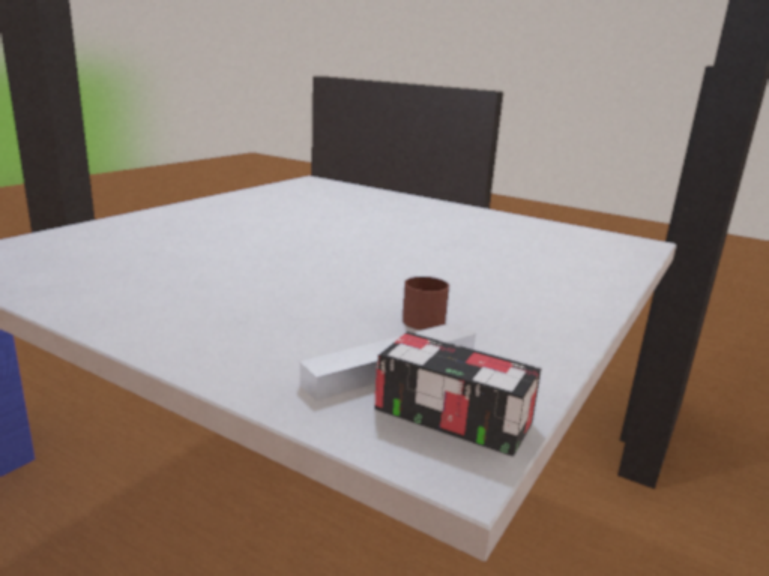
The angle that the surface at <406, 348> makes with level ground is 0 deg.
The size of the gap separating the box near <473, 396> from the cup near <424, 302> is 118 millimeters.
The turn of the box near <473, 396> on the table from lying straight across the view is 28 deg.
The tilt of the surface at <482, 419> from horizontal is 90 deg.
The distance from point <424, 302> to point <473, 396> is 204 millimeters.
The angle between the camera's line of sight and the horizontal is 21 deg.
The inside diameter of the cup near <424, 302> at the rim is 47 millimeters.
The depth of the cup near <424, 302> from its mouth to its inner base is 42 millimeters.
